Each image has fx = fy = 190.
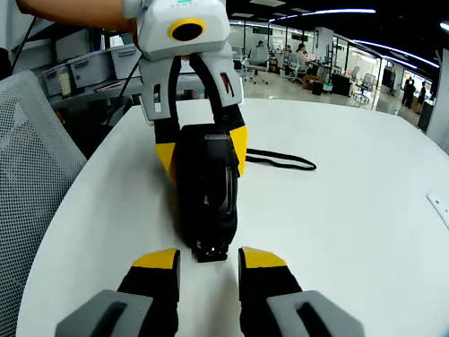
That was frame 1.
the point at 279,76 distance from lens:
4.801 metres
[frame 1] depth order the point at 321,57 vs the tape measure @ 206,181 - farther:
the point at 321,57
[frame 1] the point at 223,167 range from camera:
0.127 metres
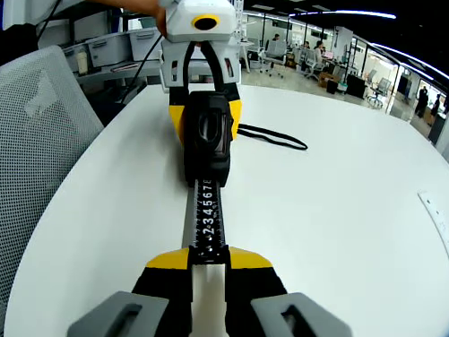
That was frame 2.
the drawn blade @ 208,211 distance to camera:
0.150 metres
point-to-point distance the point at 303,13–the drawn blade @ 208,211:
6.764 metres
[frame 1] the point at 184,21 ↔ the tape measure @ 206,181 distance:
0.113 metres
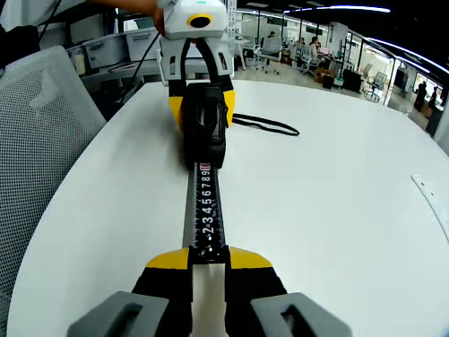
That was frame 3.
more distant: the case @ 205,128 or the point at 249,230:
the case @ 205,128
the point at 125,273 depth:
0.117 metres
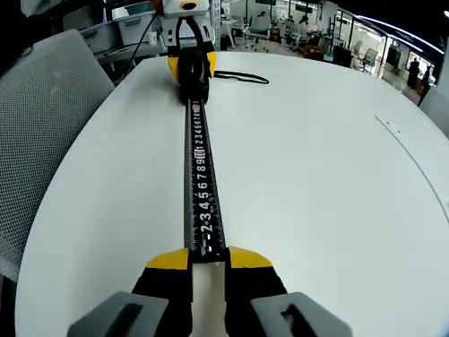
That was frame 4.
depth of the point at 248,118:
0.260 metres
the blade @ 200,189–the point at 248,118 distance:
0.145 metres
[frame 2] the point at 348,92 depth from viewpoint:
3.750 metres
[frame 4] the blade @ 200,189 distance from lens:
0.159 metres
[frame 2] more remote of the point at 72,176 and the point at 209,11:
the point at 72,176
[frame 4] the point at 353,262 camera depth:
0.120 metres
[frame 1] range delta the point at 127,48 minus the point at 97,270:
0.741 metres
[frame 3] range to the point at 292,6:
3.976 metres
